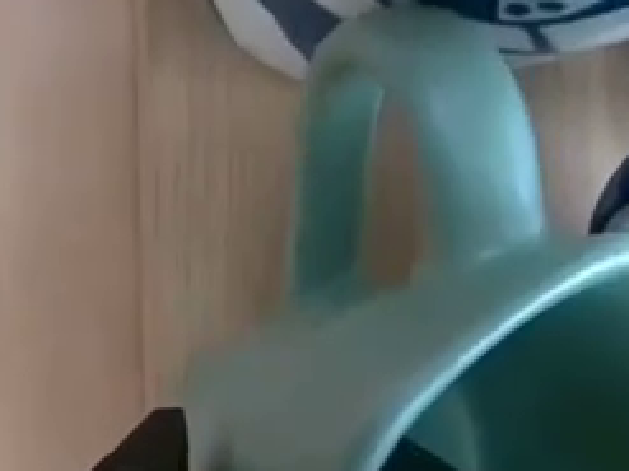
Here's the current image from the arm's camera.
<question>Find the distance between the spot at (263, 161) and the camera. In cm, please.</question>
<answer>21.5</answer>
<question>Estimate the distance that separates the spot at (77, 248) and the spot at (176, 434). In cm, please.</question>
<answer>11.4</answer>
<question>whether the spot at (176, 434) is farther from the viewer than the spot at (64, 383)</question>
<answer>No</answer>
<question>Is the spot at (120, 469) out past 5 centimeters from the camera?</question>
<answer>Yes</answer>
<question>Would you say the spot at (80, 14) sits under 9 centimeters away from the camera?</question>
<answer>No</answer>
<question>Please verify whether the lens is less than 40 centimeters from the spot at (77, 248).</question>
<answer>Yes</answer>
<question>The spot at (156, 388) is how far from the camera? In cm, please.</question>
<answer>20.1</answer>
